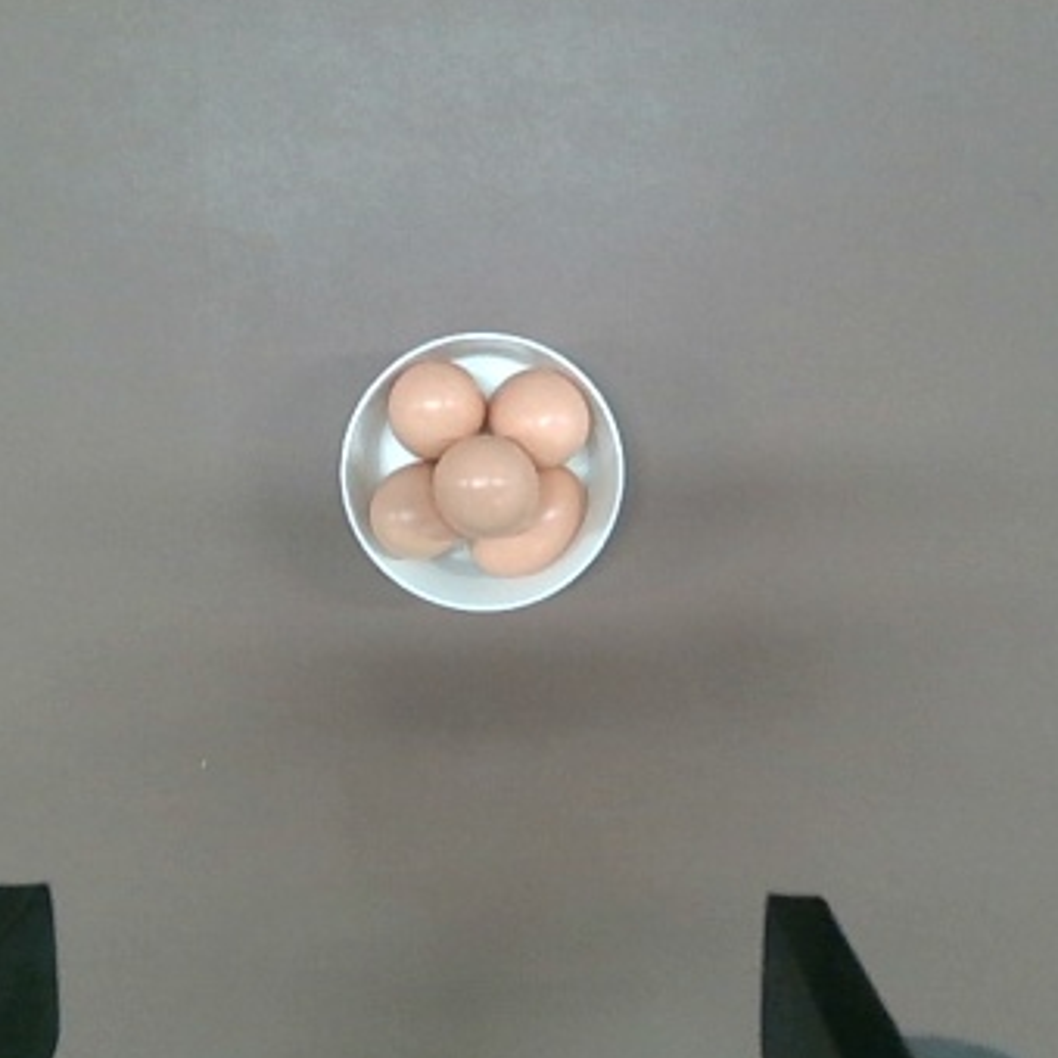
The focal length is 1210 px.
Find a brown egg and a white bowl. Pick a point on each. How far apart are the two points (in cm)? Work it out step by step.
Brown egg: at (486, 483), depth ≈ 48.6 cm
White bowl: at (452, 583), depth ≈ 52.2 cm
Offset in the image plane ≈ 4.6 cm
Depth offset = 52.2 − 48.6 = 3.6 cm
Distance = √(offset in the image plane² + depth offset²) = √(4.6² + 3.6²) = 5.8 cm
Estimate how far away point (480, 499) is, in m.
0.49
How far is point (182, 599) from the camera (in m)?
0.56
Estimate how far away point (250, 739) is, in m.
0.57
